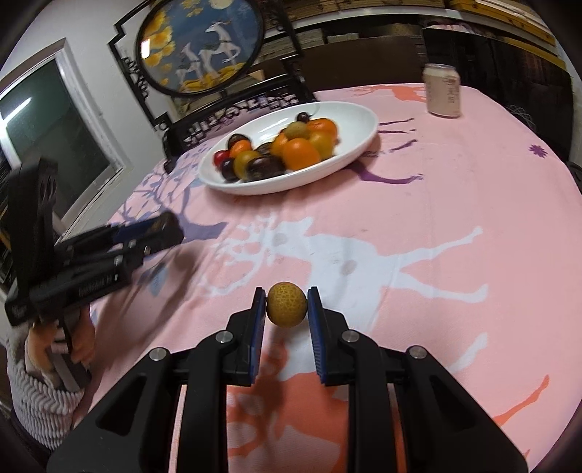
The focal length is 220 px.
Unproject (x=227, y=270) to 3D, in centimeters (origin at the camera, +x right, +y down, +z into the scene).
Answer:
(-5.3, 2.9, 19.1)

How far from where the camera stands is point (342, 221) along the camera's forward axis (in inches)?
7.32

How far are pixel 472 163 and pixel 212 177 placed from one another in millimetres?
325

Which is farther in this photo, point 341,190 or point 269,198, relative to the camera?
point 269,198

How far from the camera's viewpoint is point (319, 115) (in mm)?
332

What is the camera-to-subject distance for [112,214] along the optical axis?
1.012m

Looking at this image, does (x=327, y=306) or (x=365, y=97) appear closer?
(x=327, y=306)

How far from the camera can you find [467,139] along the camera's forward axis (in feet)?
0.668

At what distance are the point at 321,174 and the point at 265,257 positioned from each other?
9.5 cm

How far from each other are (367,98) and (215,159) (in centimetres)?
34.6

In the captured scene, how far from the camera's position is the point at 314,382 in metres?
0.107

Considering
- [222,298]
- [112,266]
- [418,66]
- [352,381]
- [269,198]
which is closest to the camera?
[352,381]

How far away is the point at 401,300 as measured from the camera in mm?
124

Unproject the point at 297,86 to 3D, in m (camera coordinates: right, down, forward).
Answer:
(0.022, -0.341, 0.420)

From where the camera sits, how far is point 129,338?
0.555 ft

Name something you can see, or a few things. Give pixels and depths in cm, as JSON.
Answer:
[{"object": "small yellow fruit", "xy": [286, 304], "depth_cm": 11.3}]

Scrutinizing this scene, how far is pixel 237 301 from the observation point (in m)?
0.166

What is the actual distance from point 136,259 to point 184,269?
0.250 ft
